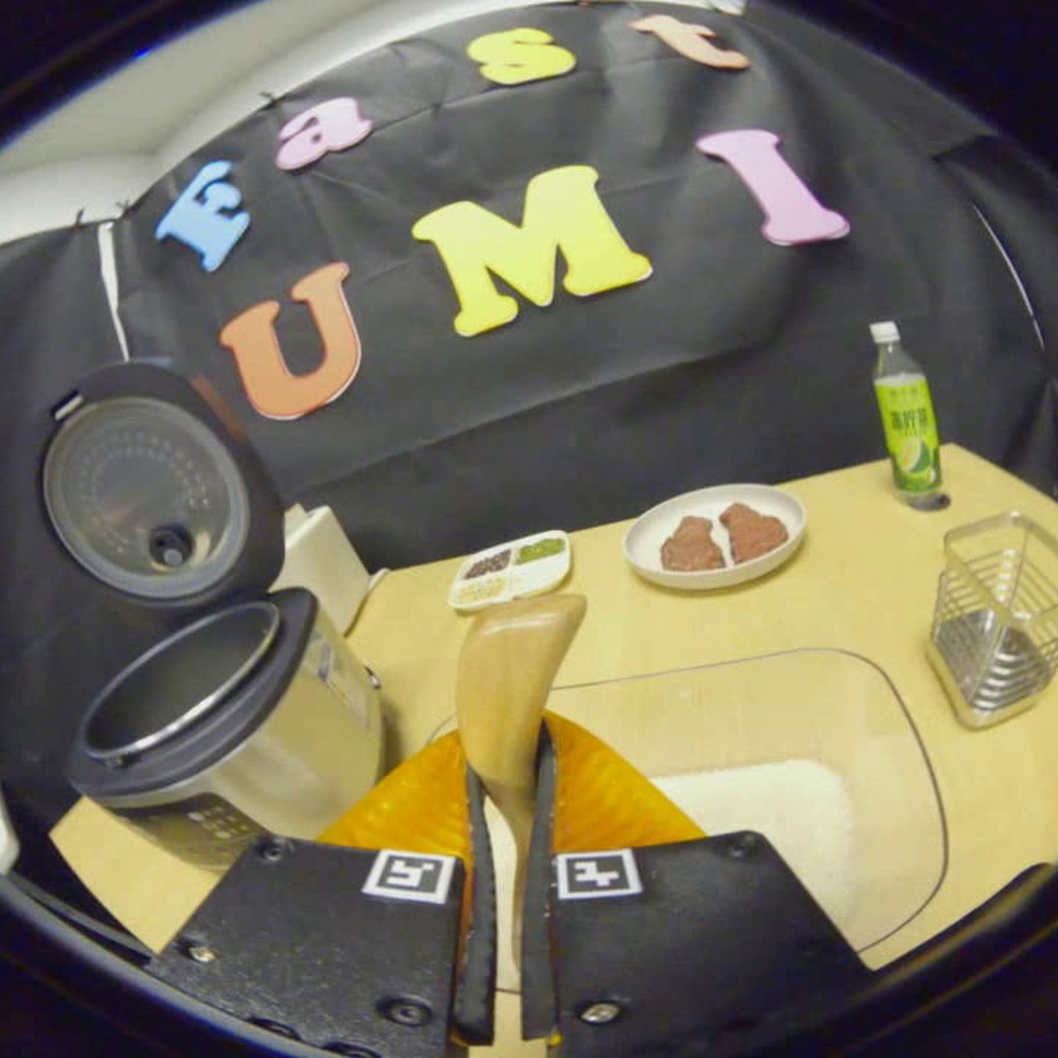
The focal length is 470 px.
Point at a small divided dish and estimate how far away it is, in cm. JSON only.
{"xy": [510, 570], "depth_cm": 62.8}
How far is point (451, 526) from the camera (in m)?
0.874
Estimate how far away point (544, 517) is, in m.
0.823
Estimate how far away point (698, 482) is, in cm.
72.7
